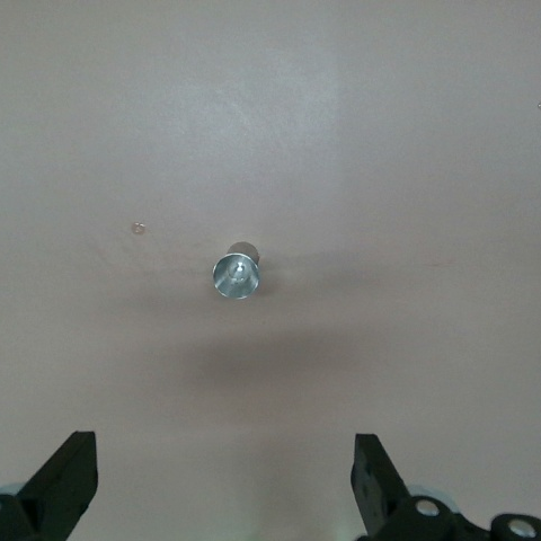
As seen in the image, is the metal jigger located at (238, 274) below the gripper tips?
No.
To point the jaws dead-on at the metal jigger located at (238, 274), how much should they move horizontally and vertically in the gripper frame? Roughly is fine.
You'd move 1 cm left and 4 cm up.
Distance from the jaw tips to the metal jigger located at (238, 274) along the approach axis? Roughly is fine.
Estimated 29 cm.
